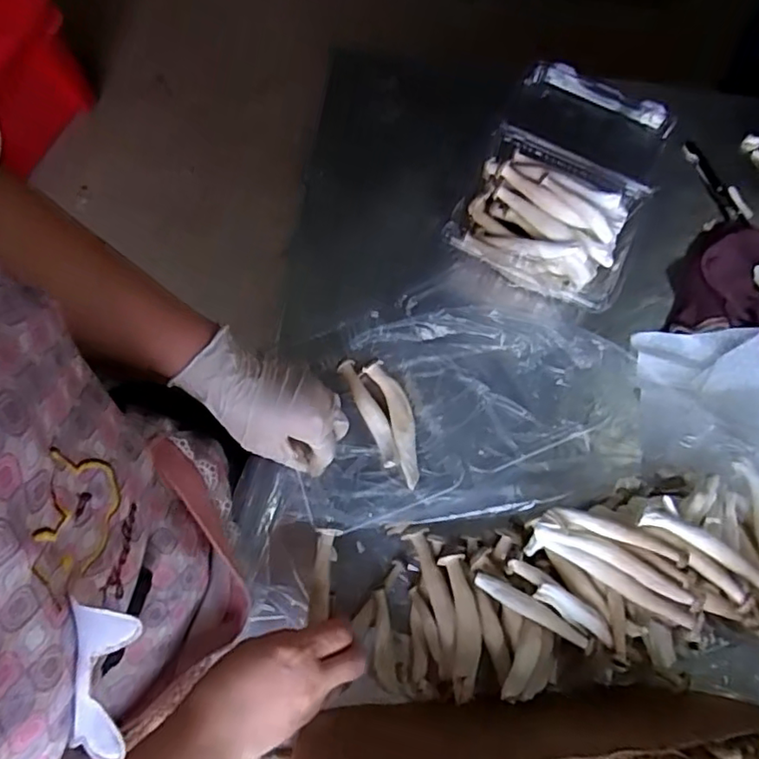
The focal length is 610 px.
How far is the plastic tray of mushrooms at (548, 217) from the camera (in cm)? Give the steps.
Edges: (454, 207), (620, 282)
True size ~ 16.9 cm
Size in the image = sqrt((620 - 454)**2 + (282 - 207)**2) = 182 px
Depth = focal length * true size / size in the image = 610 * 16.9 / 182 = 56.6 cm
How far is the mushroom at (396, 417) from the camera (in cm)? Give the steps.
Edges: (373, 362), (419, 478)
True size ~ 11.2 cm
Size in the image = sqrt((419 - 373)**2 + (478 - 362)**2) = 125 px
Depth = focal length * true size / size in the image = 610 * 11.2 / 125 = 54.7 cm
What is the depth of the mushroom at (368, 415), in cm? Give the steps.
Edges: (345, 360), (396, 464)
True size ~ 10.5 cm
Size in the image = sqrt((396 - 345)**2 + (464 - 360)**2) = 116 px
Depth = focal length * true size / size in the image = 610 * 10.5 / 116 = 55.2 cm
